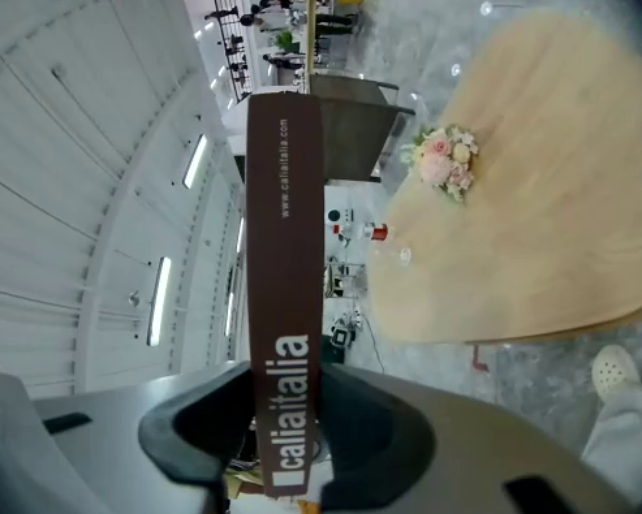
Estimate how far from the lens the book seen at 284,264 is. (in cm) roughly 8.1 cm
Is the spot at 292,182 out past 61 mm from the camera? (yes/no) yes
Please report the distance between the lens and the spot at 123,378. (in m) roughly 1.304 m
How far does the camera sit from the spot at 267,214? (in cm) roughly 7.9 cm
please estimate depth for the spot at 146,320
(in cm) roughly 186.2 cm
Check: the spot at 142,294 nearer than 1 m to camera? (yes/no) no
